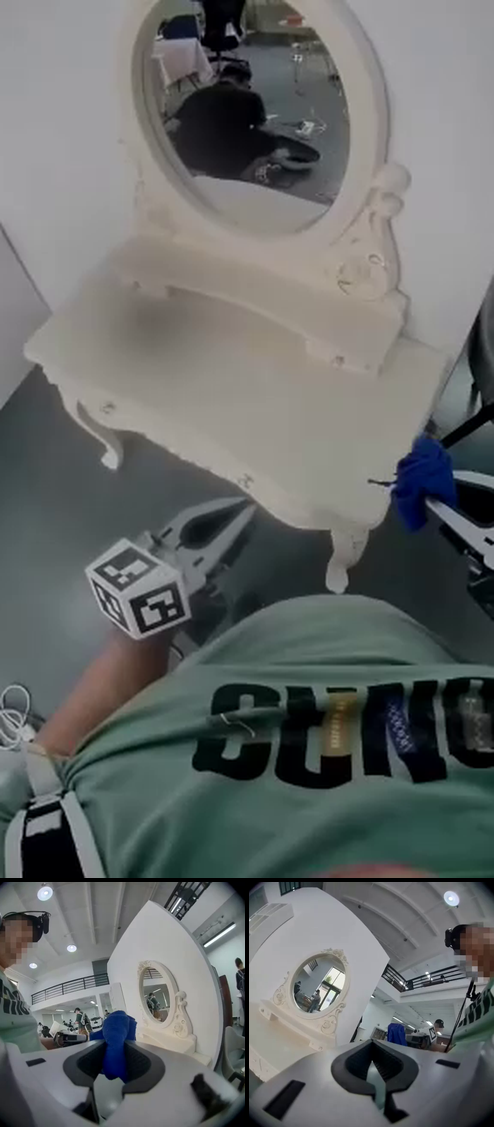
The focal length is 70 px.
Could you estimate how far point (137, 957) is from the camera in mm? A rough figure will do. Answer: Around 774 millimetres.
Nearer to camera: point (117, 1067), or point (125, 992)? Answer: Pretty sure it's point (117, 1067).
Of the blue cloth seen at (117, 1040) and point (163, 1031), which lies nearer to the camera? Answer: The blue cloth seen at (117, 1040) is the nearer one.
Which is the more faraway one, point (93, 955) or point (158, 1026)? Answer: Point (93, 955) lies farther out.
